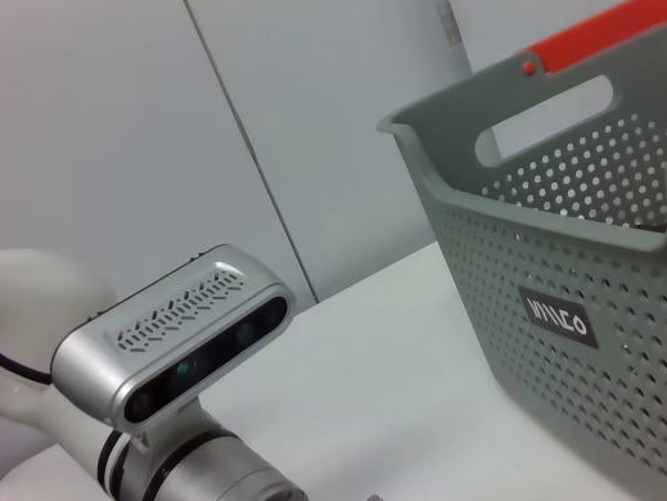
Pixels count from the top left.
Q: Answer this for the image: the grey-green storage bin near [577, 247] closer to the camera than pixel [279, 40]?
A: Yes
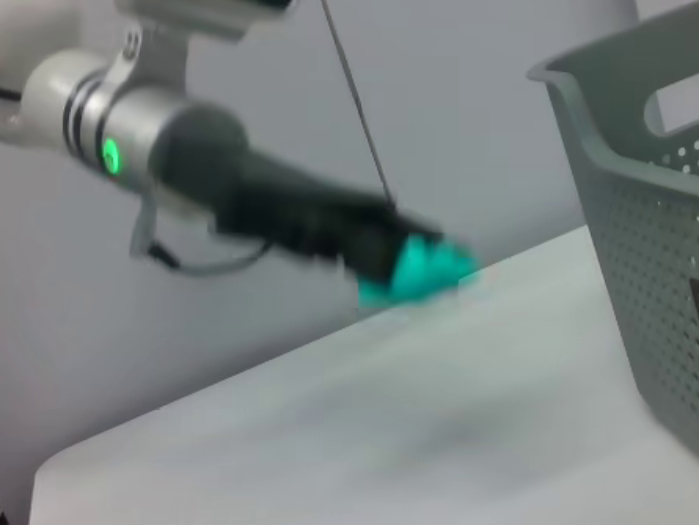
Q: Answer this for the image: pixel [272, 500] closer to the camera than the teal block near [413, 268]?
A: No
